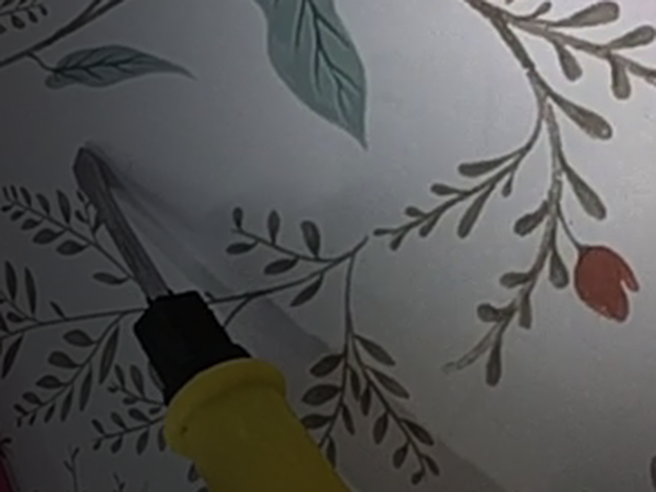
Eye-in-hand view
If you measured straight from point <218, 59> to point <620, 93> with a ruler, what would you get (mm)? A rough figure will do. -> They're about 70 mm apart.
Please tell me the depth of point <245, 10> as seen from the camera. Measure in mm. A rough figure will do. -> 130 mm from the camera.
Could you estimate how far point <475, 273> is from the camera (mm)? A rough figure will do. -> Estimated at 108 mm.
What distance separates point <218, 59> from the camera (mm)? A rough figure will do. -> About 133 mm.
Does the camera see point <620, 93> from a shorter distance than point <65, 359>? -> yes
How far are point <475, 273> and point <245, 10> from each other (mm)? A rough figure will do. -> Straight line: 62 mm.
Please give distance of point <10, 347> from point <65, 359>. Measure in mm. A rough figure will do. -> ~20 mm
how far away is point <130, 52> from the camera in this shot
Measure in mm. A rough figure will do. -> Looks like 144 mm.
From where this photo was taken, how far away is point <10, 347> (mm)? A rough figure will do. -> Somewhere near 160 mm.
